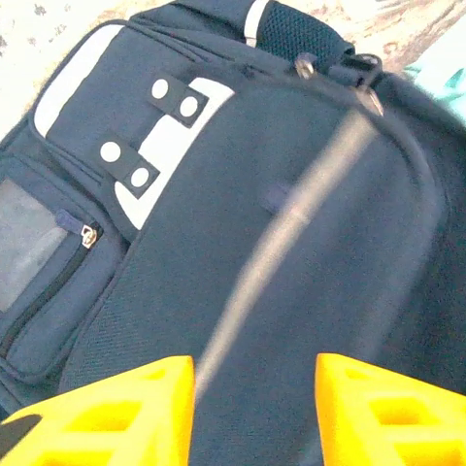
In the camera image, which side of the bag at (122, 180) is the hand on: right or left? right
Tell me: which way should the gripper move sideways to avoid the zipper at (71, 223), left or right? right
